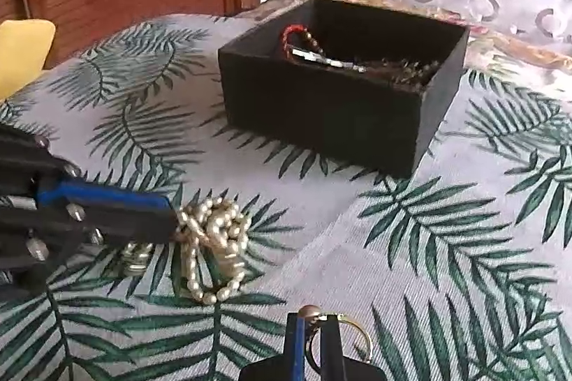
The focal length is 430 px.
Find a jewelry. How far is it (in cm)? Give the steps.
Pixel: (215, 225)
Edges: (181, 249), (244, 253)
Size in the image = sqrt((244 - 181)**2 + (253 - 249)**2) = 63 px
Physical size ~ 3.1 cm
Depth = focal length * physical size / size in the image = 430 * 3.1 / 63 = 21.2 cm
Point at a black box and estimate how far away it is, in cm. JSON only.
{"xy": [355, 118], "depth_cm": 22.6}
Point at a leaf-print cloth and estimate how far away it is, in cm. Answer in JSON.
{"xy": [564, 282], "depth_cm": 18.6}
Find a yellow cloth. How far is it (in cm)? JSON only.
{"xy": [21, 42], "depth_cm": 51.4}
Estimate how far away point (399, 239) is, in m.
0.207
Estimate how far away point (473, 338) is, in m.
0.168
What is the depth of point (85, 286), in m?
0.188
